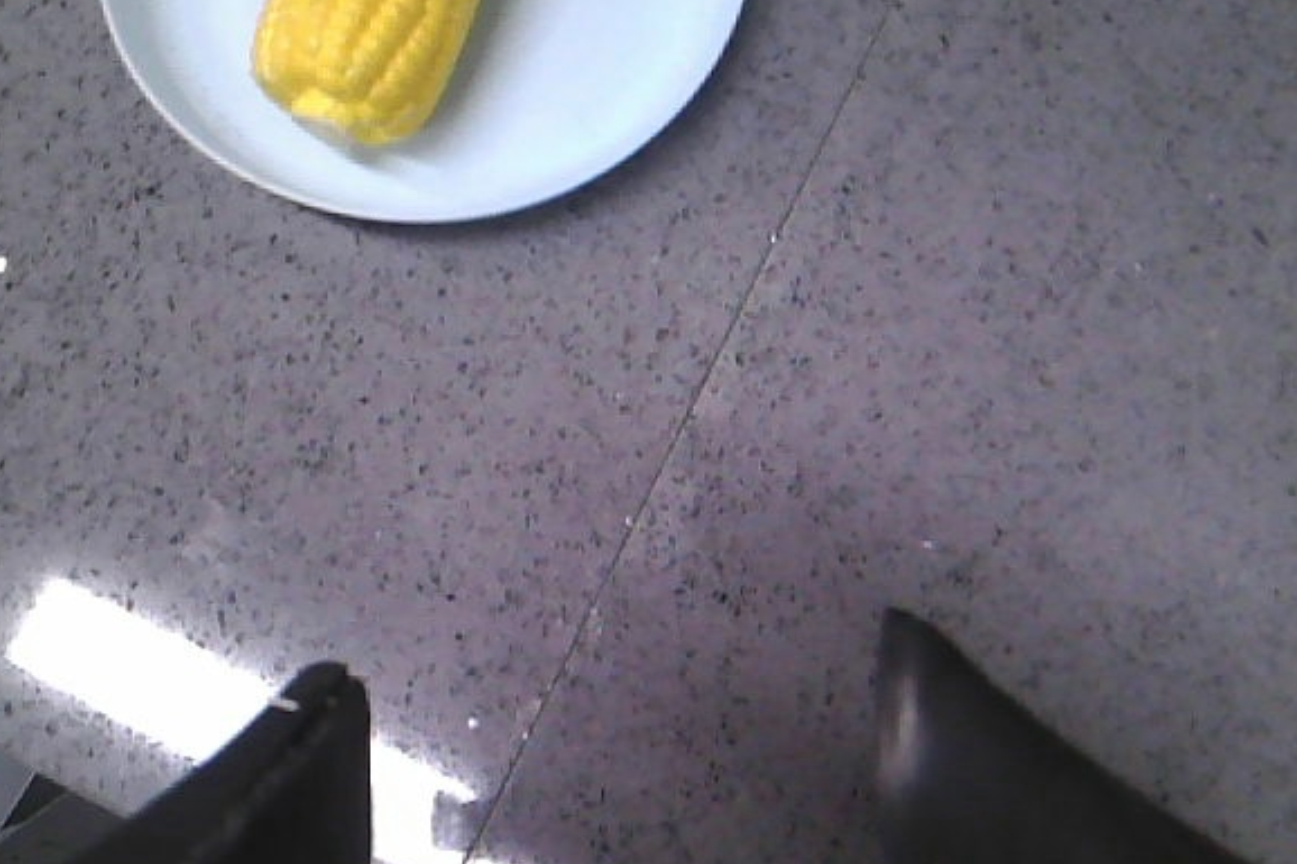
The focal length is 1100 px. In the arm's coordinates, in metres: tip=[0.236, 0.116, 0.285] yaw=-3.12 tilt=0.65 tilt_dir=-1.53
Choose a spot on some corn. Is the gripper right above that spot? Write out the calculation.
Corn: at (373, 1)
Going straight down, the gripper lands at: (641, 752)
Offset right in the picture: about -0.063 m
Offset up in the picture: about 0.181 m
Picture right, in the arm's axes = (cos(yaw), sin(yaw)) = (cos(-3.12), sin(-3.12)) = (-1.000, -0.022)
Picture up, in the arm's axes = (-sin(yaw), cos(yaw)) = (0.022, -1.000)
Move = offset right * picture right + offset up * picture up = -0.063 * (-1.000, -0.022) + 0.181 * (0.022, -1.000) = (0.067, -0.180) m
Target = tip + move = (0.236, 0.116) + (0.067, -0.180) = (0.303, -0.064) m
Length of the move = sqrt(0.067^2 + (-0.180)^2) = 0.192 m
Lined up (within 0.02 m)? 0.192 >= 0.02, so no
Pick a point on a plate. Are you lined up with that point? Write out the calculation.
Plate: at (606, 16)
Going straight down, the gripper lands at: (641, 752)
Offset right in the picture: about -0.005 m
Offset up in the picture: about 0.209 m
Picture right, in the arm's axes = (cos(yaw), sin(yaw)) = (cos(-3.12), sin(-3.12)) = (-1.000, -0.022)
Picture up, in the arm's axes = (-sin(yaw), cos(yaw)) = (0.022, -1.000)
Move = offset right * picture right + offset up * picture up = -0.005 * (-1.000, -0.022) + 0.209 * (0.022, -1.000) = (0.010, -0.209) m
Target = tip + move = (0.236, 0.116) + (0.010, -0.209) = (0.246, -0.093) m
Length of the move = sqrt(0.010^2 + (-0.209)^2) = 0.209 m
Lined up (within 0.02 m)? 0.209 >= 0.02, so no
